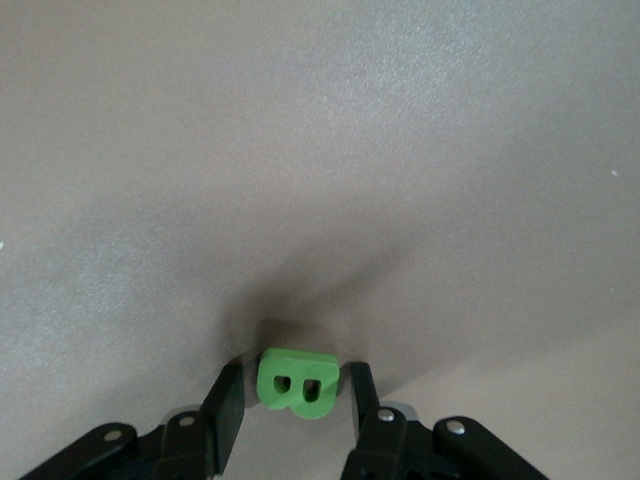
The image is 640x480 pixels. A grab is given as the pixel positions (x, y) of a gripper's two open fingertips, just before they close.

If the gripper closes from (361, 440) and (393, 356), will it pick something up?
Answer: No

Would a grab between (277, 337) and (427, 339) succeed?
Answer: No

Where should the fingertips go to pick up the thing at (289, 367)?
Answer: [[292, 430], [304, 324]]

